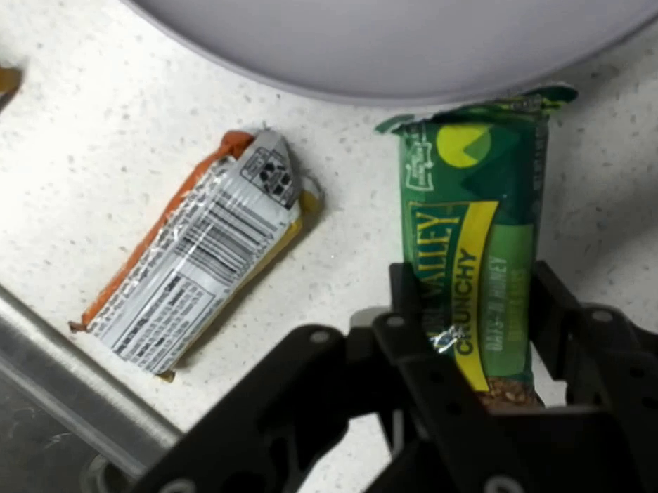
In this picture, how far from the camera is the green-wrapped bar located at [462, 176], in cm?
It's about 13.7 centimetres away.

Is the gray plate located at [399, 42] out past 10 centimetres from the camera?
yes

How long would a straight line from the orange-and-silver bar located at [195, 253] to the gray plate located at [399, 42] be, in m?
Just about 0.104 metres.

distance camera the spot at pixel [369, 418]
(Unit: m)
I'd estimate 0.246 metres.

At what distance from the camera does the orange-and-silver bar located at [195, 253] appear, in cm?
Looks like 19.3 centimetres.

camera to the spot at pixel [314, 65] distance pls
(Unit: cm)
17.8 centimetres.

